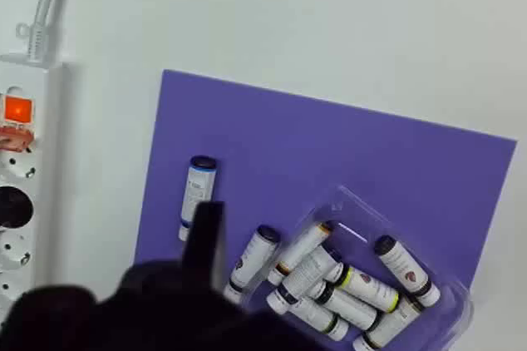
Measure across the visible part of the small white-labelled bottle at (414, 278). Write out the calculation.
Real span ~ 8.3 cm
Edges: (380, 238), (434, 303)
Span in the image = sqrt((434 - 380)**2 + (303 - 238)**2) = 85 px
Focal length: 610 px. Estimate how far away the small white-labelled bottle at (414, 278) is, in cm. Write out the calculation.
Depth = focal length * real span / span in the image = 610 * 8.3 / 85 = 59.6 cm
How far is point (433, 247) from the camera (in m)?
0.587
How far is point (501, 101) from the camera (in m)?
0.546
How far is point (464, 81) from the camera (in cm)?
54.0
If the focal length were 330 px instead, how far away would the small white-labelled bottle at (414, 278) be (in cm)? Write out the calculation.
Depth = focal length * real span / span in the image = 330 * 8.3 / 85 = 32.2 cm
